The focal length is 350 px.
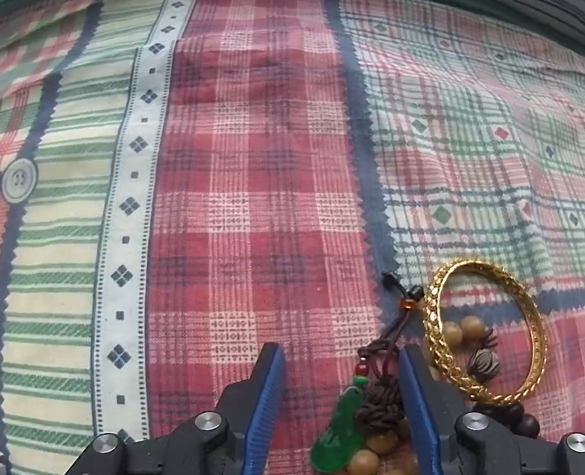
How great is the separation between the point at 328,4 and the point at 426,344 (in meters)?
0.23

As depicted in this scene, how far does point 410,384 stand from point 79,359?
0.393ft

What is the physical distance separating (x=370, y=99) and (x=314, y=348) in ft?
0.42

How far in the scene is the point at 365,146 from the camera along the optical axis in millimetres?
164

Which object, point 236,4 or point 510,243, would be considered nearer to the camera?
point 510,243

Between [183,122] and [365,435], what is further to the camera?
[183,122]

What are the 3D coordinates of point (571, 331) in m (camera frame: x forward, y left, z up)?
(0.134, -0.140, -0.046)

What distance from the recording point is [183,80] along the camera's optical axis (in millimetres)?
170

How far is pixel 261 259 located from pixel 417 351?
0.07m

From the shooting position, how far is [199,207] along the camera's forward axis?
0.14 m

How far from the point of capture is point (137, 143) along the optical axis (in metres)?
0.15

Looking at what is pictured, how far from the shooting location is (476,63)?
8.43 inches

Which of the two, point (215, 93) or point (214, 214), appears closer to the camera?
point (214, 214)

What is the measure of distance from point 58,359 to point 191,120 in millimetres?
122

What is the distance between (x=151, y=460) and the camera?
67 millimetres

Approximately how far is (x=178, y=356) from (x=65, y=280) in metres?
0.06

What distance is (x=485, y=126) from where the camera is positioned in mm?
181

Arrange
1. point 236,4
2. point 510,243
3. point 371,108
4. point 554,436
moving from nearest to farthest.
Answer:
1. point 554,436
2. point 510,243
3. point 371,108
4. point 236,4

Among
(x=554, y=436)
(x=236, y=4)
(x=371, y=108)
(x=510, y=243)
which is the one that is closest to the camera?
(x=554, y=436)

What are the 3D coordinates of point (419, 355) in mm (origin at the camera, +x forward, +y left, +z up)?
(101, -39, -37)

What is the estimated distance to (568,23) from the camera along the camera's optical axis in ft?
0.76

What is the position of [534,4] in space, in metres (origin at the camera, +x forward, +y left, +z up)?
(0.225, -0.217, 0.232)

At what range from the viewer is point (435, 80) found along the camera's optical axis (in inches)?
7.48
